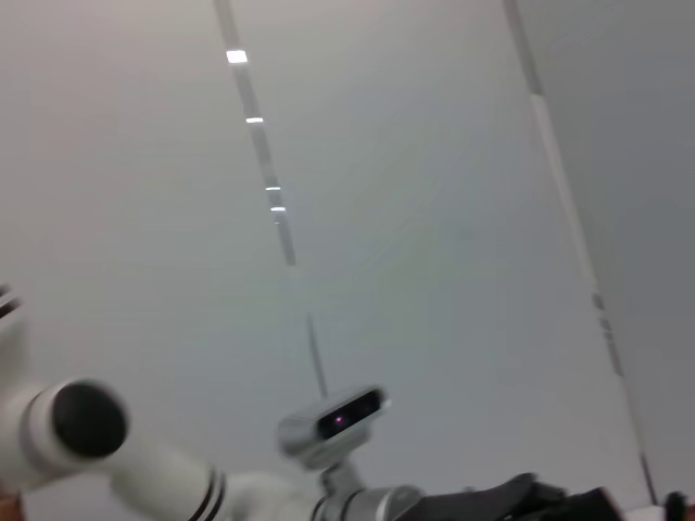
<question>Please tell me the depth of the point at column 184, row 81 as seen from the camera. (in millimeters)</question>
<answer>Around 902 mm.</answer>
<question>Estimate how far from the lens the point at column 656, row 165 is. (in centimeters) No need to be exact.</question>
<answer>Its depth is about 88 cm.</answer>
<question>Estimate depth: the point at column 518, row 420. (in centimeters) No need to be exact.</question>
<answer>Around 92 cm.</answer>
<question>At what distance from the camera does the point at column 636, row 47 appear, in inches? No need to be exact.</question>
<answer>About 35 in from the camera.</answer>
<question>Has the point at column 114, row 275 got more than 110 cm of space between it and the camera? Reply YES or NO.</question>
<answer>NO</answer>
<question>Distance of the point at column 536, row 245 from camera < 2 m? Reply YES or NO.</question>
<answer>YES</answer>
